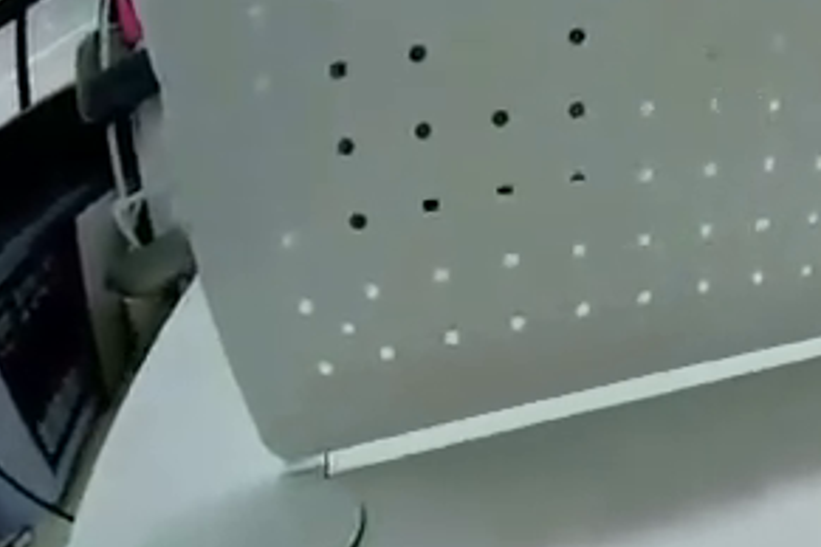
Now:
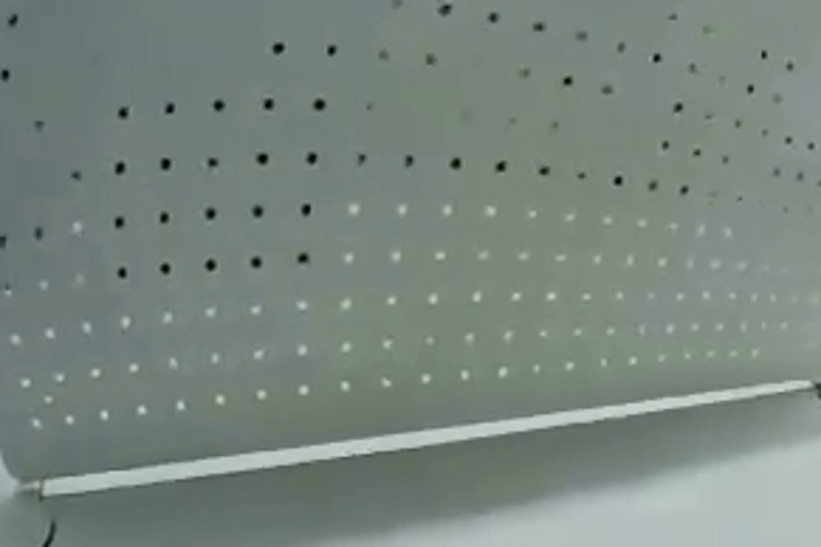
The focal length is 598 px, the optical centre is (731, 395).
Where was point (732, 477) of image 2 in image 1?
out of view
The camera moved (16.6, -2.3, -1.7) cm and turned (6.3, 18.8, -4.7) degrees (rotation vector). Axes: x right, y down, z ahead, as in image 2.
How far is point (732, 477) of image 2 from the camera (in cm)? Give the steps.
Same point in image 1: out of view, so can't triangulate
Depth by eye ≈ 43.0 cm
